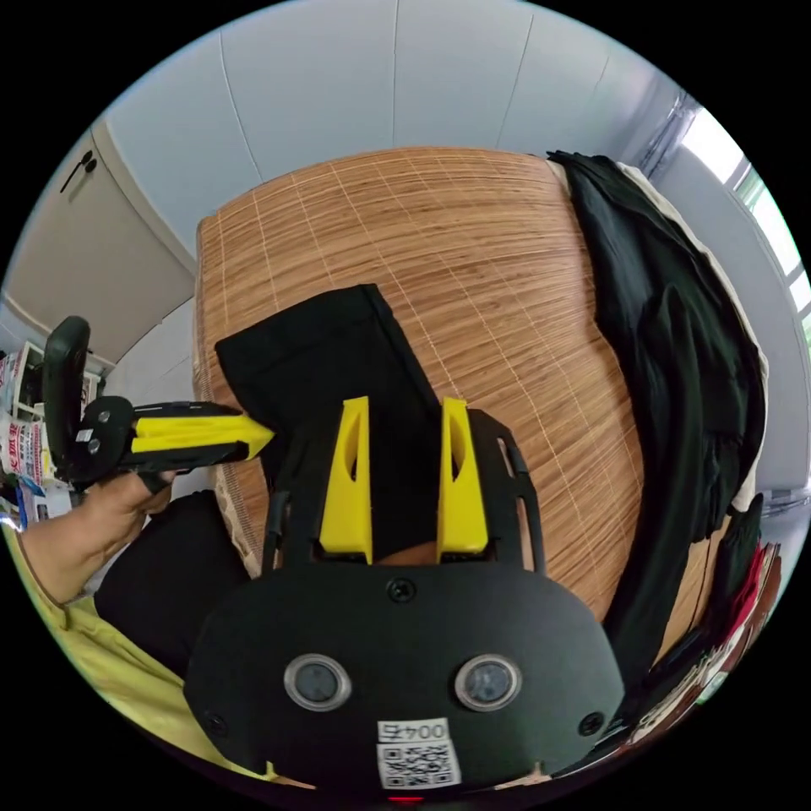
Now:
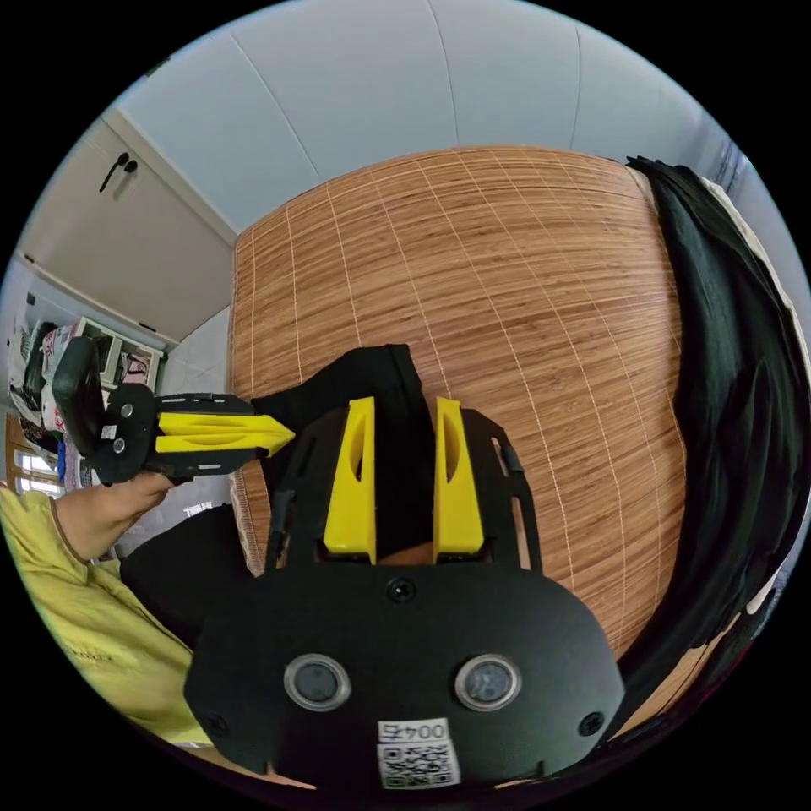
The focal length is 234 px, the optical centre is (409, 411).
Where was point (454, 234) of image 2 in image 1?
[403, 210]
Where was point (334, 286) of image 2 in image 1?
[305, 250]
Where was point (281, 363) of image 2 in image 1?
[259, 314]
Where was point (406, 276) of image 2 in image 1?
[369, 240]
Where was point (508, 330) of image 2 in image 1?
[455, 273]
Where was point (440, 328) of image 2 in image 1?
[400, 272]
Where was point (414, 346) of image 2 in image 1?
[383, 288]
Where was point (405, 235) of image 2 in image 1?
[363, 211]
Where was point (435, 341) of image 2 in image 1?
[399, 283]
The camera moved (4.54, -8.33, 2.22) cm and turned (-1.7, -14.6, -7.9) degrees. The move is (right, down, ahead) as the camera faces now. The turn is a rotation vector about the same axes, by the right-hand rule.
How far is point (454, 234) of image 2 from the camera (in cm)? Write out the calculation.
Same point in image 1: (403, 210)
Lens distortion: too large to triangulate
Estimated depth ≈ 22.0 cm
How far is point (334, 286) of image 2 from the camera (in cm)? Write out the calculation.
Same point in image 1: (305, 250)
Lens distortion: too large to triangulate
Estimated depth ≈ 23.4 cm
